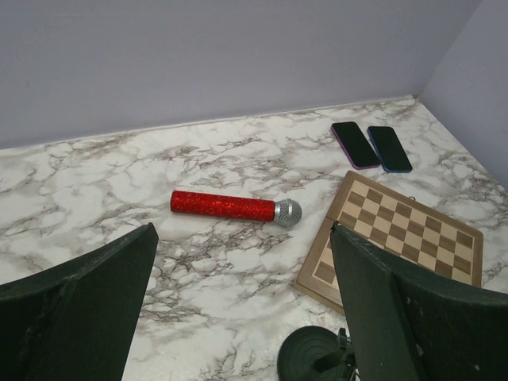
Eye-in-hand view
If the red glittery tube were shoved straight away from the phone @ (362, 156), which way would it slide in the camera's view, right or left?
left

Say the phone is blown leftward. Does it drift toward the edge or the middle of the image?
the middle

